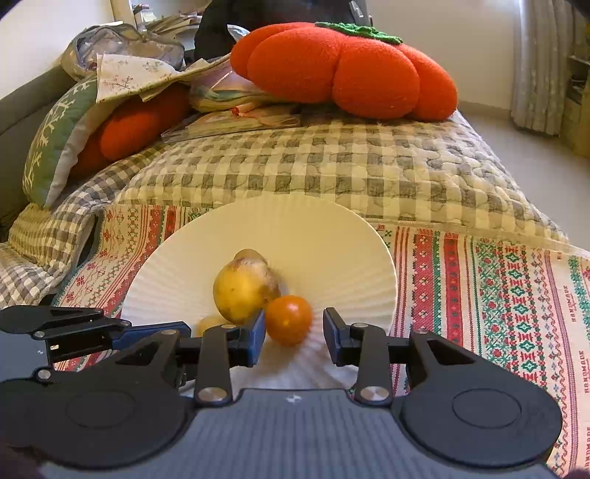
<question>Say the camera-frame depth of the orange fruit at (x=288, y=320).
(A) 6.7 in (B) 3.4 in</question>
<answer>(A)</answer>
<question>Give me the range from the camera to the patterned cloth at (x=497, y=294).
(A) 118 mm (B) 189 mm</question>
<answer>(B)</answer>
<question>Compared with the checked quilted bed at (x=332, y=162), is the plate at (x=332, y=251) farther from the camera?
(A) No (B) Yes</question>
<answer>(A)</answer>
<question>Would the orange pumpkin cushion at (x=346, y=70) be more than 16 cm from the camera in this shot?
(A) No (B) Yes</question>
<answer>(B)</answer>
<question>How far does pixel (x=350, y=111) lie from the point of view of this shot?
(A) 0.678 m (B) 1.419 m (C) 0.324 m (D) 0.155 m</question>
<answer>(C)</answer>
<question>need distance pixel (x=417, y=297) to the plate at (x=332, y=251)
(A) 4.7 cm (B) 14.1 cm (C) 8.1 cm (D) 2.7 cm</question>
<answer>(C)</answer>
